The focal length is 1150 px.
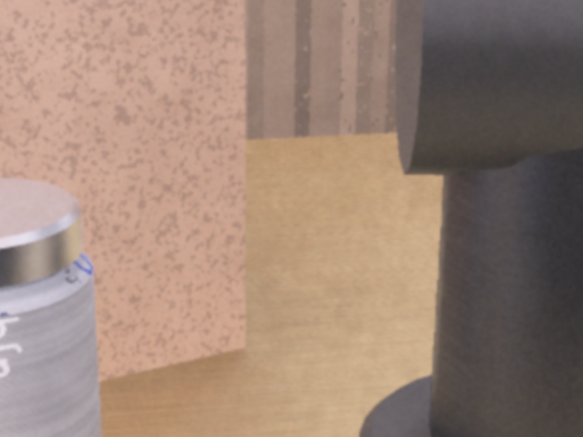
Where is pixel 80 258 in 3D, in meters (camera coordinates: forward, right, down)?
(0.328, -0.061, 0.011)

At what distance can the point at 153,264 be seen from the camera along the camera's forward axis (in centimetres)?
47.1

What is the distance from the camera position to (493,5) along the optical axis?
0.942 ft

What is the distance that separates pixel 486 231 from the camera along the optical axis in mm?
325

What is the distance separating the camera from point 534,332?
0.327 meters

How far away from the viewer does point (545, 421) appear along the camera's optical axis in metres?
0.335

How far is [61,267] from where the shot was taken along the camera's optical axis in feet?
1.020

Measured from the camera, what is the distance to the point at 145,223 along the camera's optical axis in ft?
1.521

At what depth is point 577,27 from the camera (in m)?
0.288

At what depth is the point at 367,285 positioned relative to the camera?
57.4 centimetres
